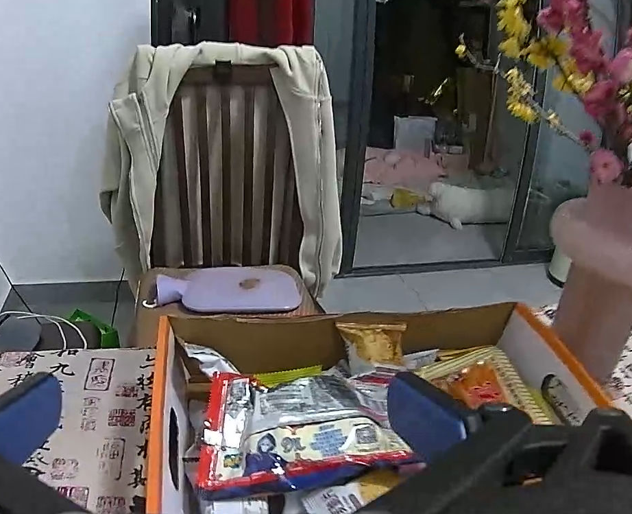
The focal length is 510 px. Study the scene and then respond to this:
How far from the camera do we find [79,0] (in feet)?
4.294

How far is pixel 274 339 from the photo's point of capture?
41.1 cm

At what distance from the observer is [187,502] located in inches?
11.36

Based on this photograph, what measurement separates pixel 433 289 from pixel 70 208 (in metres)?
1.450

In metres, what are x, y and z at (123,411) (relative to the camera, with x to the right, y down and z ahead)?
(-0.149, 0.124, 0.374)

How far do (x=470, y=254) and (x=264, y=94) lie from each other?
1627mm

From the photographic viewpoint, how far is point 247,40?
1.146 meters

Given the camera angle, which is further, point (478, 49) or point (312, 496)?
point (478, 49)

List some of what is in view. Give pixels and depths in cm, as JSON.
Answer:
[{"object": "orange-edged cardboard box", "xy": [165, 412], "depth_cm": 30.4}, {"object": "jacket", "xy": [316, 161], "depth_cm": 114.2}]

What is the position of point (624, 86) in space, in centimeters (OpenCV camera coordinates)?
(22.7, -11.8, 30.6)

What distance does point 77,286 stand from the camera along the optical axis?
5.378 feet

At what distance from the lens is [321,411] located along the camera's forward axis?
12.55 inches

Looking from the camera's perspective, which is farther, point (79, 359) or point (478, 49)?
point (478, 49)

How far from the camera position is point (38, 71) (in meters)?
1.333

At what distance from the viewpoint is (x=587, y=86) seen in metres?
0.334

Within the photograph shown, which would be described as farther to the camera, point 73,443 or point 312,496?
point 73,443

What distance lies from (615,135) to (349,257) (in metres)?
1.727

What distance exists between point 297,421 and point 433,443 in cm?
20.8
